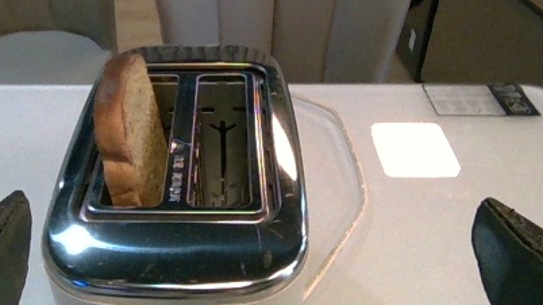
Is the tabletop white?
Yes, the tabletop is white.
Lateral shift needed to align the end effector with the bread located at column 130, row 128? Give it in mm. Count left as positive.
55
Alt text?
A shiny toaster on a white table holds a slice of bread in one slot, with the other slot empty.
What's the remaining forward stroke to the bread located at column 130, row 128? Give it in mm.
198
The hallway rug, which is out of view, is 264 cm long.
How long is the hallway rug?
The hallway rug is 264 cm long.
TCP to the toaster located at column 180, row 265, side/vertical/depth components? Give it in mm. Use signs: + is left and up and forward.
22, -145, 119
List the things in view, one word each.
Toaster, bread, table, cord, gripper
